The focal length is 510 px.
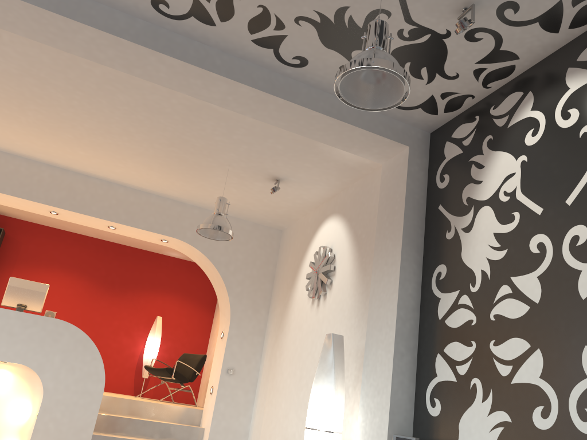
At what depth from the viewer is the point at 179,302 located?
9.32m

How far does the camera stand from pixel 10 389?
5.78 metres

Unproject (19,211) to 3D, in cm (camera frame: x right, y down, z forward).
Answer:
(-441, -14, 818)

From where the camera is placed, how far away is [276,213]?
6.59 metres

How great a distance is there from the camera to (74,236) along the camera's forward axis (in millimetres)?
8902

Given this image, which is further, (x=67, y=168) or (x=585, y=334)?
(x=67, y=168)

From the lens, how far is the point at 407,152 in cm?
415

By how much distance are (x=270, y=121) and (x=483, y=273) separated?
6.55ft

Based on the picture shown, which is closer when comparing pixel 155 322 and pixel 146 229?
pixel 146 229

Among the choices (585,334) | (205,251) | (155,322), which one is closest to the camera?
(585,334)

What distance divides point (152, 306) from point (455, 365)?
22.5 ft

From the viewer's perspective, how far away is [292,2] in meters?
3.15

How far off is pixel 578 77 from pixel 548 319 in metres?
1.43

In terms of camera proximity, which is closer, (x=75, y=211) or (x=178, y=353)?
(x=75, y=211)

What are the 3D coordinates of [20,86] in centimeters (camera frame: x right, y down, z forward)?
(-244, -120, 455)

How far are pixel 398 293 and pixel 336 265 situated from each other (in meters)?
1.59

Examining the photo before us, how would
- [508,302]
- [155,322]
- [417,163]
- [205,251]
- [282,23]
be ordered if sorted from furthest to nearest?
[155,322] > [205,251] > [417,163] > [282,23] > [508,302]

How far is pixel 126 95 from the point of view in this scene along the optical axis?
4438mm

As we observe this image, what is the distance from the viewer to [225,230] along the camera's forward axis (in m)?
5.05

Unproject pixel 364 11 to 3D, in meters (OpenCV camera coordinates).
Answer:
(0.44, -1.29, 3.13)

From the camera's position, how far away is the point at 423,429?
11.1 feet

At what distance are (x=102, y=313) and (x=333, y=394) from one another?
20.0 ft

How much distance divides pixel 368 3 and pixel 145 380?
7595 mm
